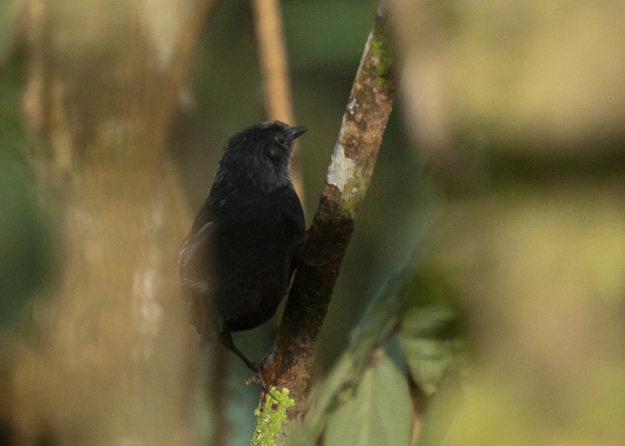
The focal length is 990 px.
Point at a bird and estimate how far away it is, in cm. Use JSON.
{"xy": [244, 239], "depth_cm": 38.8}
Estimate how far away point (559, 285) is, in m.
0.213
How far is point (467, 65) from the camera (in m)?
0.222
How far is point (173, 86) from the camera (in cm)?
51.9
